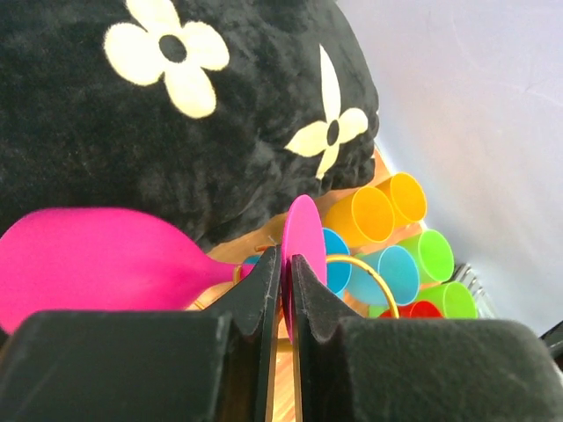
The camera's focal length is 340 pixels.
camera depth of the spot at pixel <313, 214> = 18.7 centimeters
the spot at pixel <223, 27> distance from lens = 32.2 centimeters
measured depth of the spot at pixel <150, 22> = 28.1 centimeters
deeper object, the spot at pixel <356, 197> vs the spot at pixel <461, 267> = the spot at pixel <461, 267>
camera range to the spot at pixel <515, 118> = 65.8 centimeters
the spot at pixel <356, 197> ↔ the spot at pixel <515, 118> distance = 40.7 centimeters
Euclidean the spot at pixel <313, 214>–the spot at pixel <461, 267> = 81.1 centimeters
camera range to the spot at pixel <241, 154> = 34.0 centimeters
